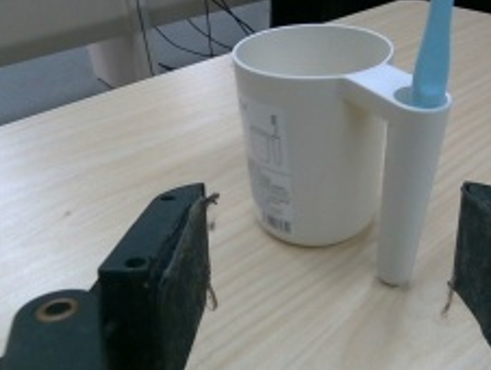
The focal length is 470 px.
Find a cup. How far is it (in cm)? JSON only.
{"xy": [331, 122], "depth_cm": 20.6}
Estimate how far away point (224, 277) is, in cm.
23.6
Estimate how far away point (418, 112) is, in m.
0.17
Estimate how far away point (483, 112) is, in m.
0.37
